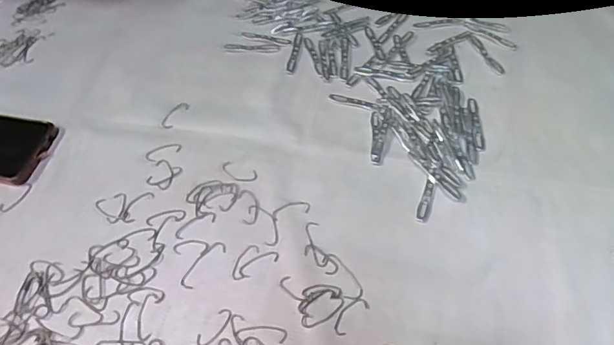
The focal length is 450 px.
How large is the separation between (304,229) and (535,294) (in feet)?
0.665

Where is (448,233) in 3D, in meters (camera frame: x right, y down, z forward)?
(0.128, 0.056, 0.411)

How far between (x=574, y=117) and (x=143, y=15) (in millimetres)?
556

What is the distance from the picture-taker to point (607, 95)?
488 millimetres

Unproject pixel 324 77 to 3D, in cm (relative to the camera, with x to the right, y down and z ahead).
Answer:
(2.0, -11.3, 53.6)

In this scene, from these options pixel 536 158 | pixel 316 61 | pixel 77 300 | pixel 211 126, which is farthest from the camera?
pixel 316 61

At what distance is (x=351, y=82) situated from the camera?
1.731ft

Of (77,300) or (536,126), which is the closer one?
(77,300)

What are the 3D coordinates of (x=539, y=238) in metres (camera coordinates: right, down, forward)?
(0.207, 0.059, 0.404)

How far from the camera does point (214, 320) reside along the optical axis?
375 millimetres

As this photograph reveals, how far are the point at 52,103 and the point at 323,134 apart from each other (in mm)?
332

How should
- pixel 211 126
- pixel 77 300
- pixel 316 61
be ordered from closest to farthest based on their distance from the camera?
pixel 77 300 → pixel 211 126 → pixel 316 61

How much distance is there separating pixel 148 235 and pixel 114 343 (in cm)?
9.9

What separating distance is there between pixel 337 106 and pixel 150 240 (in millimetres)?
242

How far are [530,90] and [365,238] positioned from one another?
0.850 feet

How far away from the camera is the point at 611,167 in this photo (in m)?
0.437

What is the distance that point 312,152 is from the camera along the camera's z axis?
47.4 centimetres

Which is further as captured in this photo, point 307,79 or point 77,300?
point 307,79

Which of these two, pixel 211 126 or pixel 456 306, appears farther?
pixel 211 126

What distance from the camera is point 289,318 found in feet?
1.230

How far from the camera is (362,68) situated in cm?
53.8

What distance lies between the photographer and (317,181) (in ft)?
1.493

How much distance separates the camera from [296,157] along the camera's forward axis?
1.553 feet
